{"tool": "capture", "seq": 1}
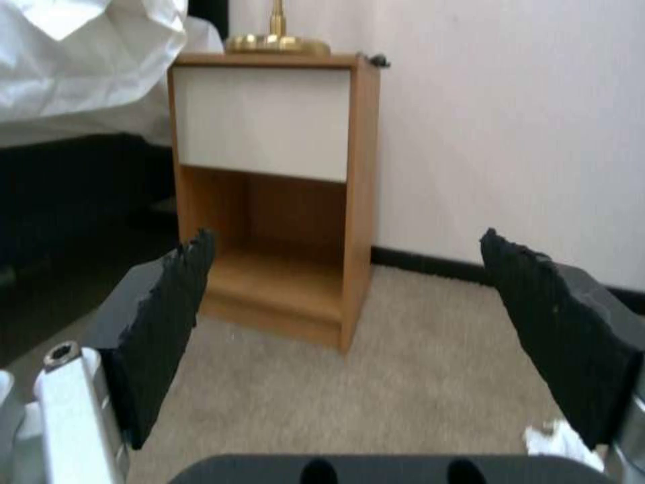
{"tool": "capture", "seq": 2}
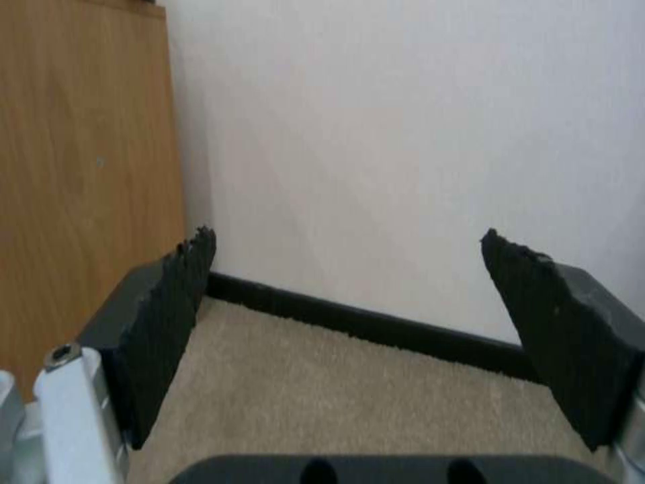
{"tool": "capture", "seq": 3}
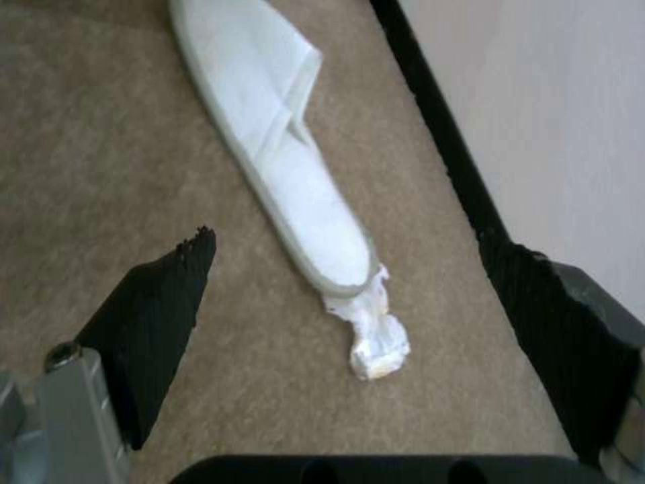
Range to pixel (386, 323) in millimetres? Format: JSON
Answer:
{"answer_mm": 306}
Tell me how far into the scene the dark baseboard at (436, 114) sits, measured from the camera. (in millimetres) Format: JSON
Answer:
{"answer_mm": 597}
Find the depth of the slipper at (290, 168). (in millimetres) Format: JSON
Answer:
{"answer_mm": 291}
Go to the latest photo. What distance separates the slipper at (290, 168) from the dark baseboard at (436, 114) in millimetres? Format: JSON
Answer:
{"answer_mm": 408}
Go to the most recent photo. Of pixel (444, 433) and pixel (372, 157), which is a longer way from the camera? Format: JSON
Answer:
{"answer": "pixel (372, 157)"}
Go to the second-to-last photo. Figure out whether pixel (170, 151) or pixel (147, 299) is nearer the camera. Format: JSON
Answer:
{"answer": "pixel (147, 299)"}
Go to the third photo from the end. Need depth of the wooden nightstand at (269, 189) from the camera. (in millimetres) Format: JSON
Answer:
{"answer_mm": 1009}
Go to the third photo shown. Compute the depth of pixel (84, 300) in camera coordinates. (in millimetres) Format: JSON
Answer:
{"answer_mm": 168}
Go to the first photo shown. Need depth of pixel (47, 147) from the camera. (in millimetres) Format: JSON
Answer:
{"answer_mm": 602}
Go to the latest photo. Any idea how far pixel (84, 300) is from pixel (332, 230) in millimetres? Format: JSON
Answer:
{"answer_mm": 182}
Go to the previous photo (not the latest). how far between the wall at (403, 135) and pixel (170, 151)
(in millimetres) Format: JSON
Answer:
{"answer_mm": 391}
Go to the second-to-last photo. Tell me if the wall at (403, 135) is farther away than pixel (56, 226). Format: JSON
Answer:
{"answer": true}
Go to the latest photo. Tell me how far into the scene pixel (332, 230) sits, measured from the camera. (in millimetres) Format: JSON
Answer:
{"answer_mm": 290}
